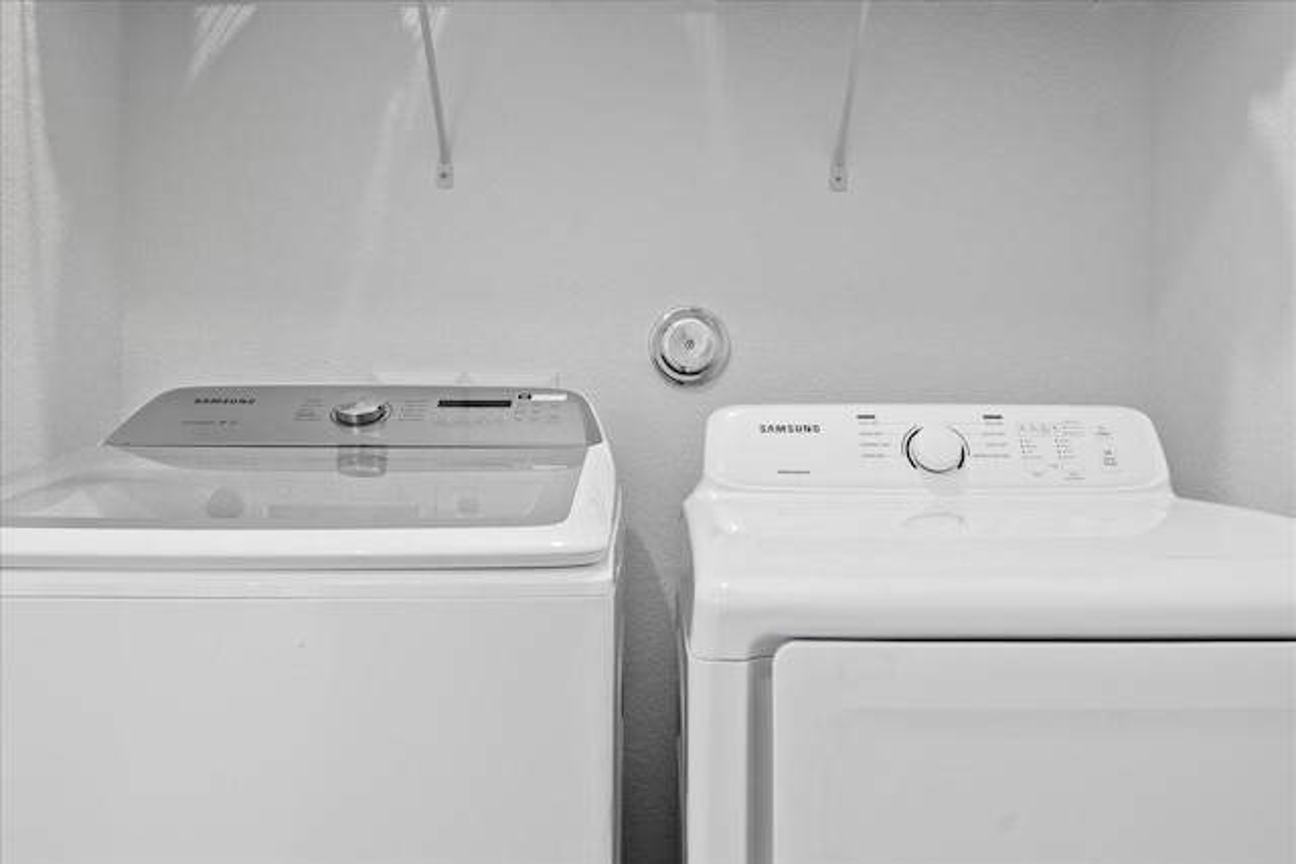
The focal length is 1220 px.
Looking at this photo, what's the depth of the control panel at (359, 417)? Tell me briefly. From the viewpoint of this photo, the control panel at (359, 417) is 1.59 m away.
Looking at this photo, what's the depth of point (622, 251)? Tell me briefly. From the viewpoint of this photo, point (622, 251) is 1.87 m away.
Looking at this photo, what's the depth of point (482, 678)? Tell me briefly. From the viewpoint of this photo, point (482, 678) is 1.13 m away.
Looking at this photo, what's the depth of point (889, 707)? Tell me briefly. From the viewpoint of this photo, point (889, 707) is 1.11 m away.
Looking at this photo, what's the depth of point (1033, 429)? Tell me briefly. From the viewpoint of this photo, point (1033, 429) is 1.62 m away.
